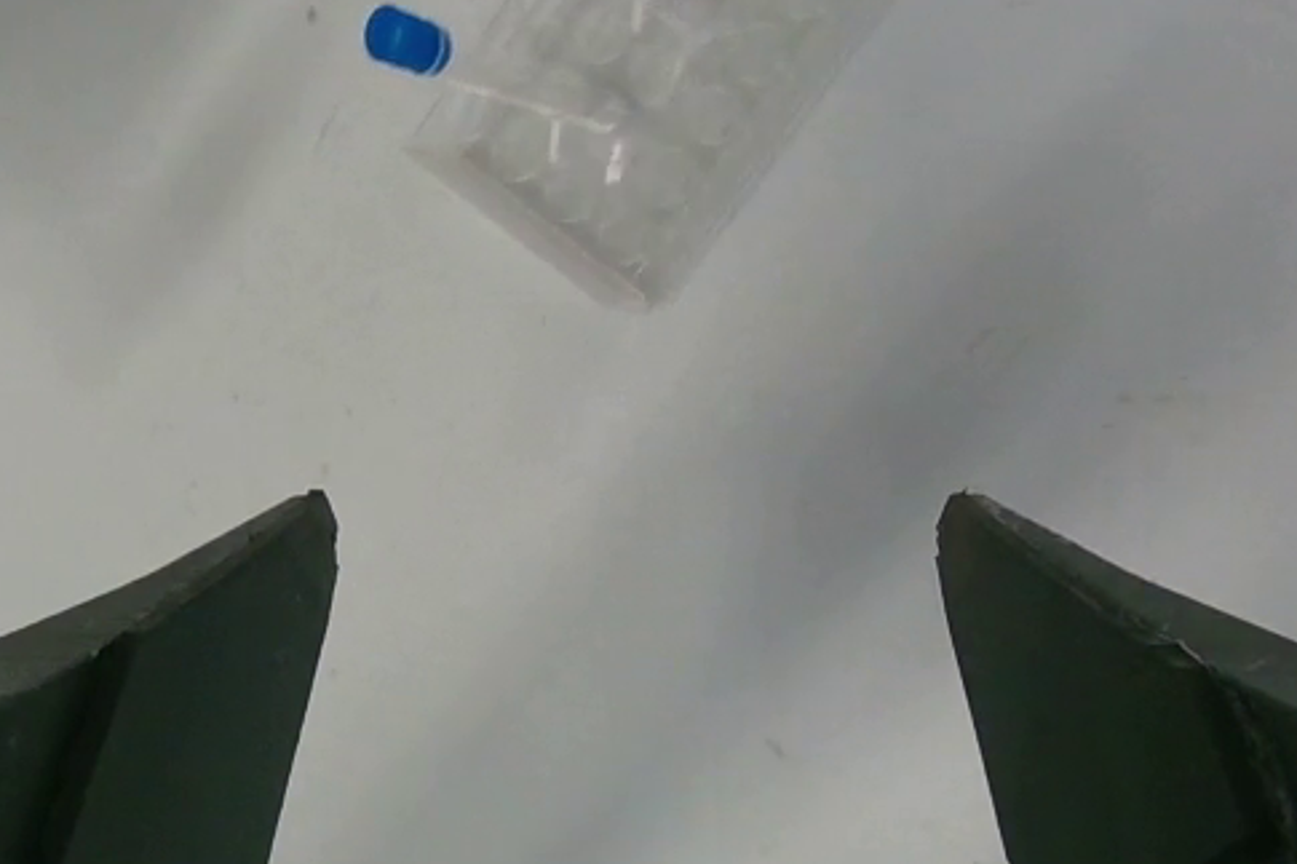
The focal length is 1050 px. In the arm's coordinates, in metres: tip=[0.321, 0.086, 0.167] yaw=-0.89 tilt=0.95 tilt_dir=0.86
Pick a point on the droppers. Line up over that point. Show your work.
Droppers: pixel (410, 33)
Where the gripper would land: (773, 475)
Offset right in the picture: about -0.068 m
Offset up in the picture: about 0.102 m
Picture right, in the arm's axes = (cos(yaw), sin(yaw)) = (cos(-0.89), sin(-0.89)) = (0.629, -0.777)
Picture up, in the arm's axes = (-sin(yaw), cos(yaw)) = (0.777, 0.629)
Move = offset right * picture right + offset up * picture up = -0.068 * (0.629, -0.777) + 0.102 * (0.777, 0.629) = (0.036, 0.117) m
Target = tip + move = (0.321, 0.086) + (0.036, 0.117) = (0.357, 0.203) m
Distance to move = sqrt(0.036^2 + 0.117^2) = 0.122 m
Lined up to begin with (within 0.02 m)? 0.122 >= 0.02, so no
